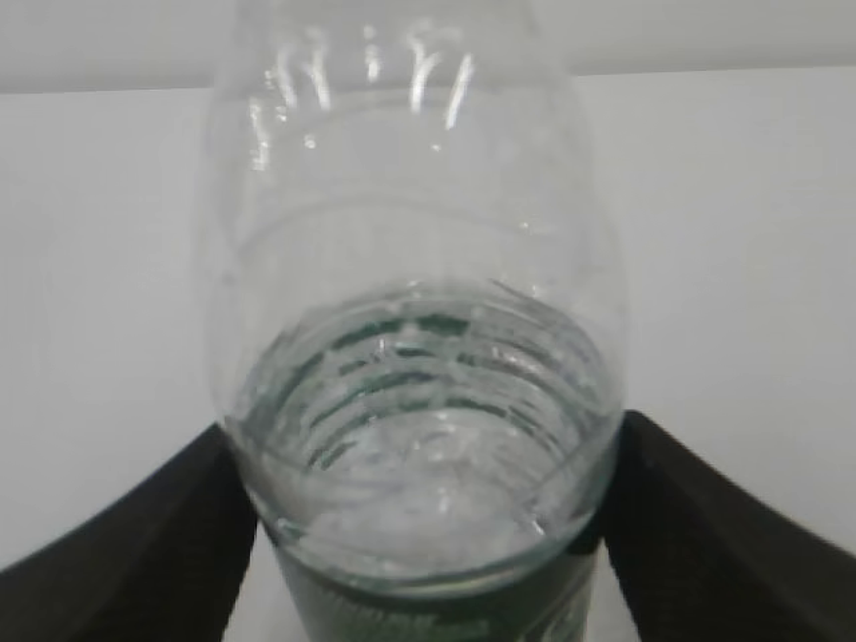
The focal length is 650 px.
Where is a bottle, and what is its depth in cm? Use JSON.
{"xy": [328, 170], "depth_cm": 34.3}
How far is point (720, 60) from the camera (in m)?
0.422
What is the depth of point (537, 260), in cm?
27.1
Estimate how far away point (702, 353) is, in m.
0.224
